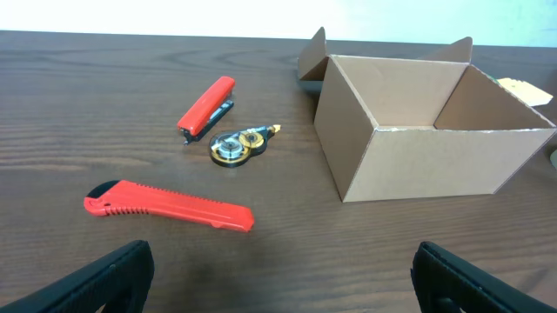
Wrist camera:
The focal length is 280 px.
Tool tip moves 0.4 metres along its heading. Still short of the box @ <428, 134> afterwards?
No.
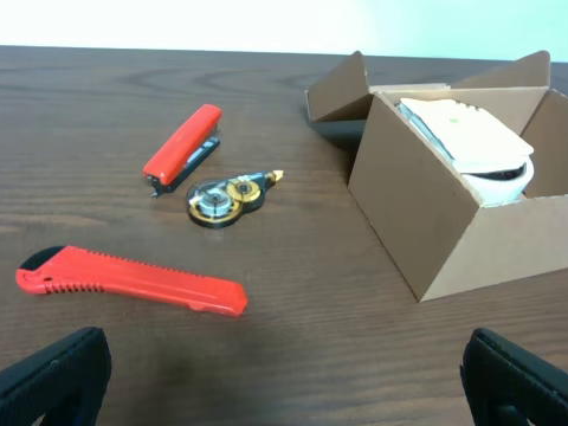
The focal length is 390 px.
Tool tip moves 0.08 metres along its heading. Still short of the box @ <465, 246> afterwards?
Yes.
